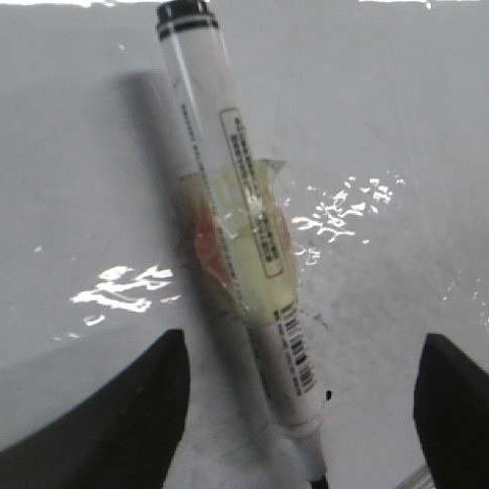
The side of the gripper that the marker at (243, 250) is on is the left.
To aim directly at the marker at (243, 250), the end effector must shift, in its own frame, up.
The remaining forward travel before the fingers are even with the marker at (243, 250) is 0.02 m.
